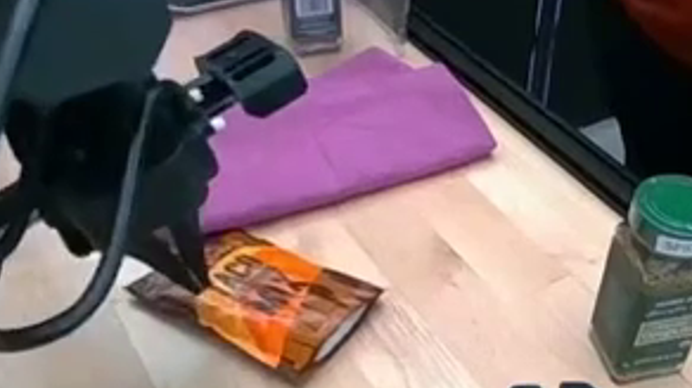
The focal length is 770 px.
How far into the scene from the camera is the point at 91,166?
0.321 m

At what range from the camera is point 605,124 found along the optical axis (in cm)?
203.6

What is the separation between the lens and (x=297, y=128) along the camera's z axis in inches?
21.72

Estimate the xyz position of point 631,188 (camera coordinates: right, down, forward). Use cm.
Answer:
(18.8, -0.5, 48.8)

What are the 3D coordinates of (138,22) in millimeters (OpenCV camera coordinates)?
(-64, -54, 266)

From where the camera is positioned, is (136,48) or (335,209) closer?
(136,48)

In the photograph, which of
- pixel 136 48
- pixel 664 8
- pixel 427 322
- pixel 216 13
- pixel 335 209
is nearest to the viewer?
pixel 136 48

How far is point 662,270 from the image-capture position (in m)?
0.333

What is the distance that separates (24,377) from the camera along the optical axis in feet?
1.362

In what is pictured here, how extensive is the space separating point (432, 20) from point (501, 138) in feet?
0.449

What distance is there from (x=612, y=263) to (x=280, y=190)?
0.223m

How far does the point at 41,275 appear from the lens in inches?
18.67

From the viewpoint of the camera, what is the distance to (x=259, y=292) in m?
0.425

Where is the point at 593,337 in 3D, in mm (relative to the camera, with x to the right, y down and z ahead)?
(136, 78, 404)

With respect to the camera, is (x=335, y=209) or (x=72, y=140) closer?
(x=72, y=140)

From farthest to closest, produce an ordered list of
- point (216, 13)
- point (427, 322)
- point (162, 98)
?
point (216, 13) > point (427, 322) > point (162, 98)

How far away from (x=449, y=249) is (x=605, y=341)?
0.120 meters

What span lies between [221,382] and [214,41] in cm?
35.4

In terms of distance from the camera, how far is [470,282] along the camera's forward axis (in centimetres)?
44.9

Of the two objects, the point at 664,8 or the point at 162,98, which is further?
the point at 664,8

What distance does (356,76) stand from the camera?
23.27 inches

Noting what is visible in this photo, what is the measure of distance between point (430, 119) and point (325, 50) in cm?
13.7

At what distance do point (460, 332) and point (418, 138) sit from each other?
0.543 feet
